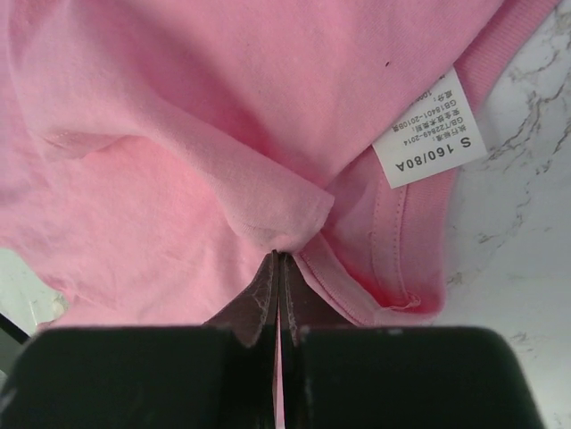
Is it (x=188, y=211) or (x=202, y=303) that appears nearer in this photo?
(x=188, y=211)

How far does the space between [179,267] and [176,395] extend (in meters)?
0.17

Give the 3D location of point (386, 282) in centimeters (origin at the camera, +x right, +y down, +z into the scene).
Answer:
(4.0, 2.6, 13.4)

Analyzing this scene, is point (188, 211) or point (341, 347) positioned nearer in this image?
point (341, 347)

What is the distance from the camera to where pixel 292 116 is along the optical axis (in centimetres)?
12.6

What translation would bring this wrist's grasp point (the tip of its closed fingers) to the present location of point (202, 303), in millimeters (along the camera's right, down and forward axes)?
(-45, 30, 52)

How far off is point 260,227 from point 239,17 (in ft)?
0.25

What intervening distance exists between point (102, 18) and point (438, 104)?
0.416 feet

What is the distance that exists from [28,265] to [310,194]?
0.27m

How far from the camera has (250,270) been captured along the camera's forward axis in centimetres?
17.6

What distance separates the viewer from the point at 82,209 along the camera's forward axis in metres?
0.22

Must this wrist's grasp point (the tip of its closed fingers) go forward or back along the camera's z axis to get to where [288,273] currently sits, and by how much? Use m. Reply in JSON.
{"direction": "back", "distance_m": 0.030}

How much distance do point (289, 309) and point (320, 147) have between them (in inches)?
2.42

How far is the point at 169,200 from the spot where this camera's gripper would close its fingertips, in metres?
0.07

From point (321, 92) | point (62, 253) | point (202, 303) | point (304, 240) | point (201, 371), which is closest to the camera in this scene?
point (201, 371)

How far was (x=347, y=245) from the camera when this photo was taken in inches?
5.46

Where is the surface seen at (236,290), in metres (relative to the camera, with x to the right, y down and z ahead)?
(-0.025, 0.040, 0.184)

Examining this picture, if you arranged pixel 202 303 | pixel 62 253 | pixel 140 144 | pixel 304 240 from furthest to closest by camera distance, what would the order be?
pixel 62 253, pixel 202 303, pixel 140 144, pixel 304 240

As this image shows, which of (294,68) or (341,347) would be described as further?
(294,68)

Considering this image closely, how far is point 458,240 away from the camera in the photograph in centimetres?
12.3

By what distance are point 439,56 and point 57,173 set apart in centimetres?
22.6

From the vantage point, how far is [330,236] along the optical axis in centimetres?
14.2

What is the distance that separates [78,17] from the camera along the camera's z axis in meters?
0.13

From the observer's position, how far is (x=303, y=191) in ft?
0.42

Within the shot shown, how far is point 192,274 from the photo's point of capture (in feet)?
0.64

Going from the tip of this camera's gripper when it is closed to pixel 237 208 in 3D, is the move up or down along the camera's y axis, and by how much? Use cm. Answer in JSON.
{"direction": "up", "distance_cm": 2.3}

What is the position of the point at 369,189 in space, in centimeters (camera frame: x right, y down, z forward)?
(3.1, -0.9, 12.7)
